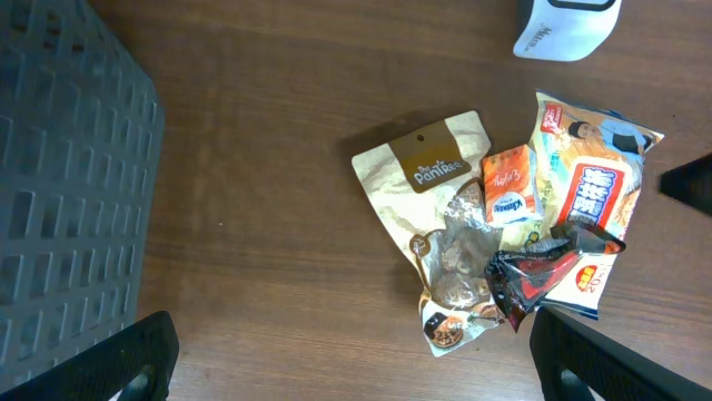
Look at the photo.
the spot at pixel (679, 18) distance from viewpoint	0.44 meters
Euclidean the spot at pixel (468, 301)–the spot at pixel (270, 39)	0.36 meters
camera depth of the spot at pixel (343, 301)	0.39 meters
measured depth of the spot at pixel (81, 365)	0.07 meters
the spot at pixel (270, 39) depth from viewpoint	0.41 meters
